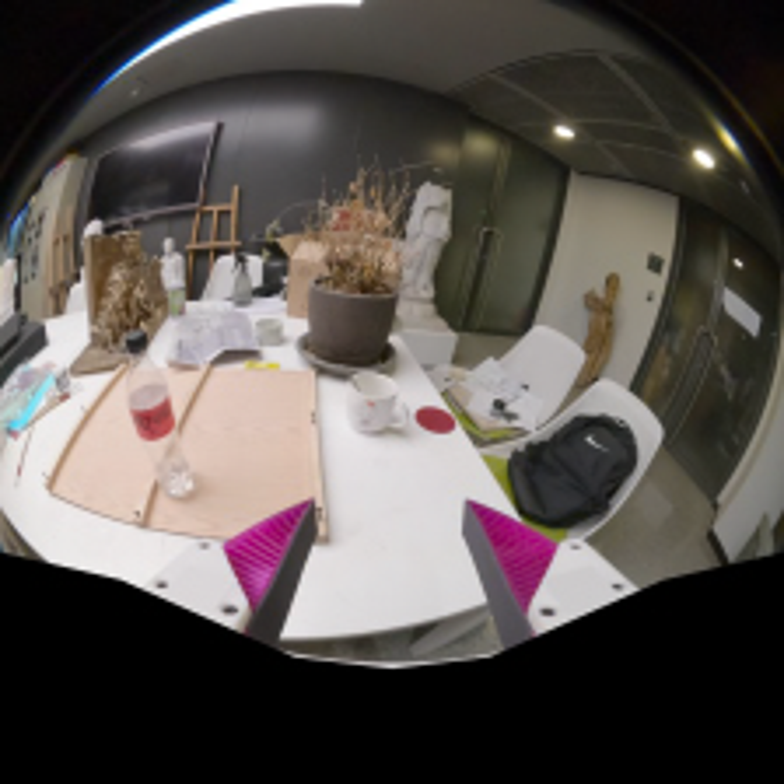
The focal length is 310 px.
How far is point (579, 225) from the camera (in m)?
2.948
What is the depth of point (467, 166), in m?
2.527
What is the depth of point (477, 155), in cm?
247.0
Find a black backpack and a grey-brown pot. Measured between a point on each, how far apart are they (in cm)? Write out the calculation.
Black backpack: at (568, 477), depth ≈ 79.6 cm
Grey-brown pot: at (344, 327), depth ≈ 68.1 cm
Gap across the image ≈ 76.5 cm
Depth gap = 79.6 - 68.1 = 11.5 cm
Distance = sqrt(gap across the image^2 + depth gap^2) = sqrt(76.5^2 + 11.5^2) = 77.4 cm
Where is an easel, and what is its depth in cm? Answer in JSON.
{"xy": [215, 243], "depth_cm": 200.3}
